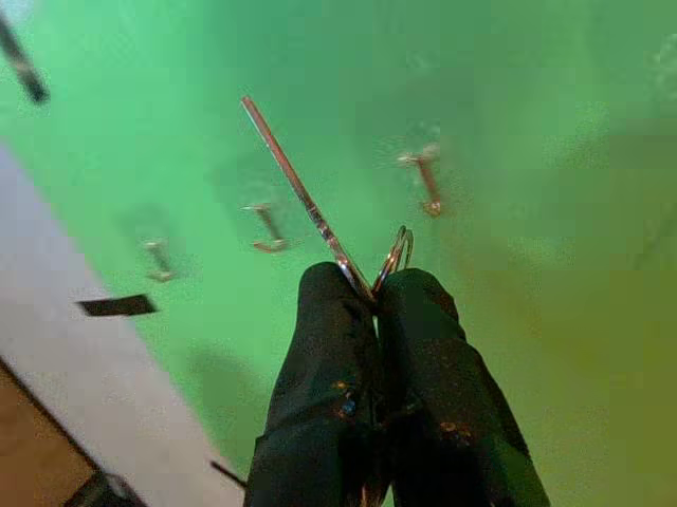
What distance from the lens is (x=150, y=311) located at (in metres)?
0.349

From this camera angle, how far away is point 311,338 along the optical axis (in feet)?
0.230

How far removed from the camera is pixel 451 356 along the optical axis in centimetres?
6.7

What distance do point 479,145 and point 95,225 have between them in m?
0.295

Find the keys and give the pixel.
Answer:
(316, 218)

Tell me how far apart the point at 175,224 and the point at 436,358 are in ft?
0.813

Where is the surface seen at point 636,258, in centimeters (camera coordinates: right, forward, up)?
(10.8, 15.4, -0.3)

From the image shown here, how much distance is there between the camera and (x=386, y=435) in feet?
0.209

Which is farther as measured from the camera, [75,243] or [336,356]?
[75,243]

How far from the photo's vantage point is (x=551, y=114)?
144mm

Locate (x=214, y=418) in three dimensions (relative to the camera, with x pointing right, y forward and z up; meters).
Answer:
(-0.112, 0.389, -0.155)

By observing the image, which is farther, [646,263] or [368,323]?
[646,263]

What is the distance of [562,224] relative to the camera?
0.526 ft

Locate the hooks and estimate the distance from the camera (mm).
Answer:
(426, 179), 177 mm

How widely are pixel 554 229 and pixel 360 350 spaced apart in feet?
0.410

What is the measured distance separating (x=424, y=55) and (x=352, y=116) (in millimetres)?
38

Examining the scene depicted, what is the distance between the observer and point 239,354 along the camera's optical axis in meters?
0.314

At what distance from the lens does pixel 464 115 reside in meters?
0.158

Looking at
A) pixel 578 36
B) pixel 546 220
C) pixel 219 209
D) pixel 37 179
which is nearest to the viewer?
pixel 578 36
